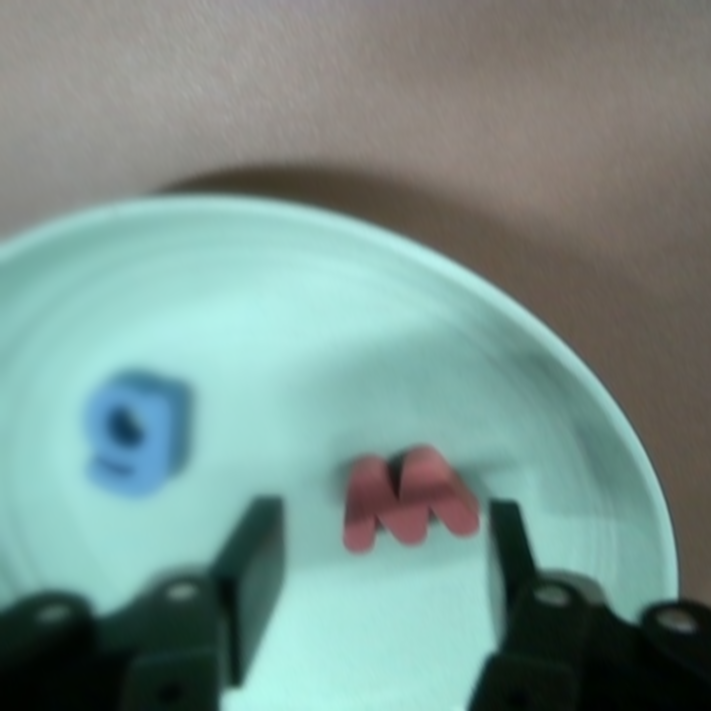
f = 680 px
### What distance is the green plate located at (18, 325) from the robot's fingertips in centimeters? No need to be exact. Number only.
10

